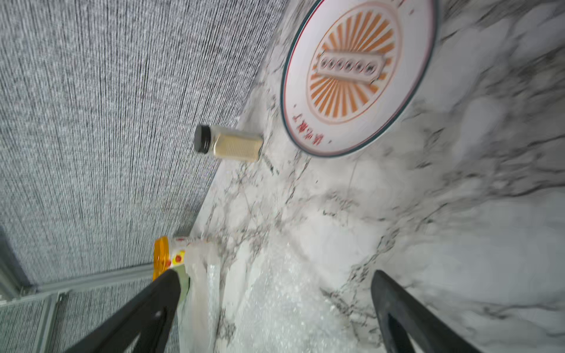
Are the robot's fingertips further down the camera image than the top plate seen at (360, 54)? yes
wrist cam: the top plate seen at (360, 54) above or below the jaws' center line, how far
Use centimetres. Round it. up: 10 cm
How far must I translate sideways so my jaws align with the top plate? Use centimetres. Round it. right: 9 cm
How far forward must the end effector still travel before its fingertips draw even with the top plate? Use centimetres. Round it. ~17 cm
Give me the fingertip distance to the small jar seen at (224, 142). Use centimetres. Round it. ~24 cm
